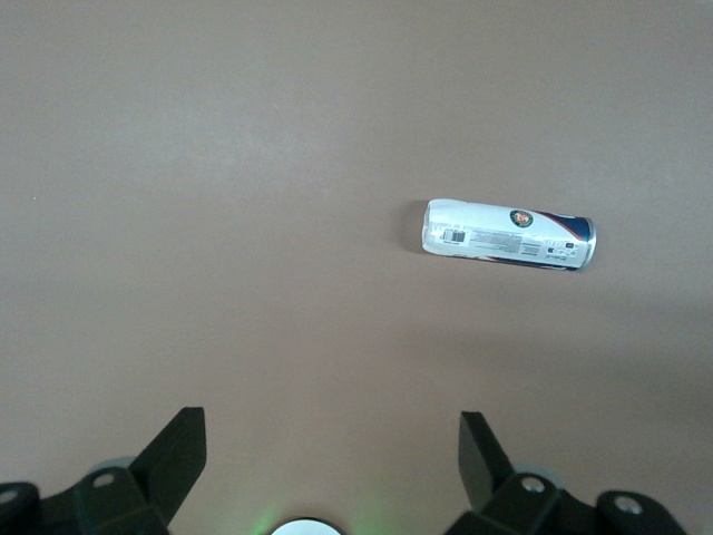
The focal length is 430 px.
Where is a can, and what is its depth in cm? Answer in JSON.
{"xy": [509, 233], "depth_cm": 54.9}
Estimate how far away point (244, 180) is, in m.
0.622
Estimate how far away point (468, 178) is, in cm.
61.3
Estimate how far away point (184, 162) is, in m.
0.620
